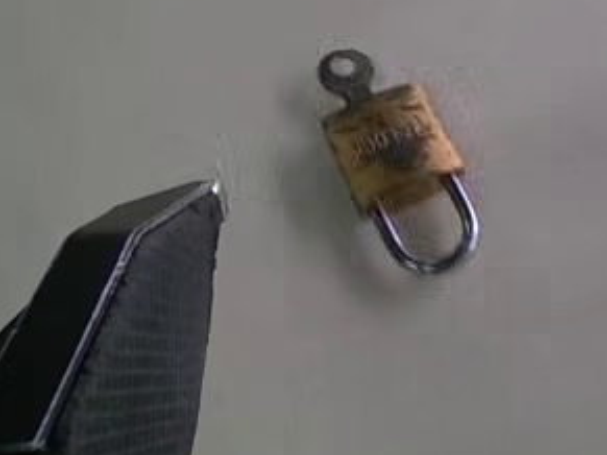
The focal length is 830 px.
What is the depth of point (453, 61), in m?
0.181
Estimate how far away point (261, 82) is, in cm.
18.0
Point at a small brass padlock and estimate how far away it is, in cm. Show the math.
Position in the image: (397, 155)
Opposite edges: (349, 182), (445, 131)
Size in the image = sqrt((445 - 349)**2 + (182 - 131)**2) = 109 px
Actual size ~ 2.3 cm
Distance = focal length * actual size / size in the image = 830 * 2.3 / 109 = 17.5 cm
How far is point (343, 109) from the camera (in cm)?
17.6
